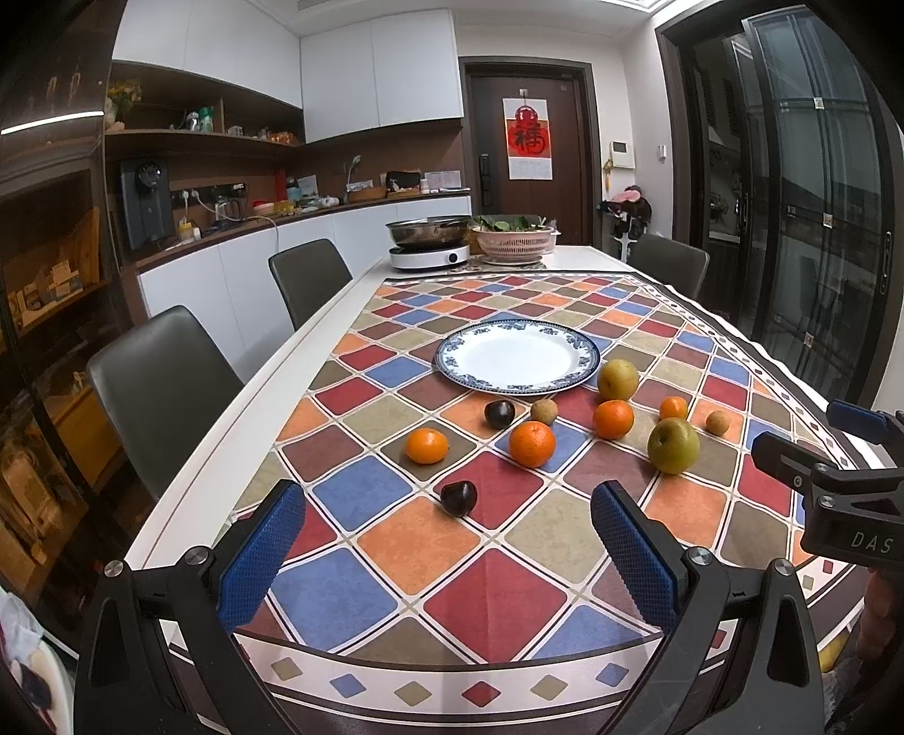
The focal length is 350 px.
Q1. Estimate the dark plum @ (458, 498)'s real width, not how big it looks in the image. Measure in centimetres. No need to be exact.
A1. 3 centimetres

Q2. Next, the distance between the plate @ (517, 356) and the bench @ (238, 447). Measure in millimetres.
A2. 374 millimetres

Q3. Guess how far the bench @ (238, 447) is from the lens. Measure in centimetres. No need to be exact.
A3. 34 centimetres

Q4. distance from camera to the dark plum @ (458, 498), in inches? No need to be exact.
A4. 10 inches

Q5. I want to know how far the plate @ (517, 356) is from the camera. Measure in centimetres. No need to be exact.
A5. 47 centimetres

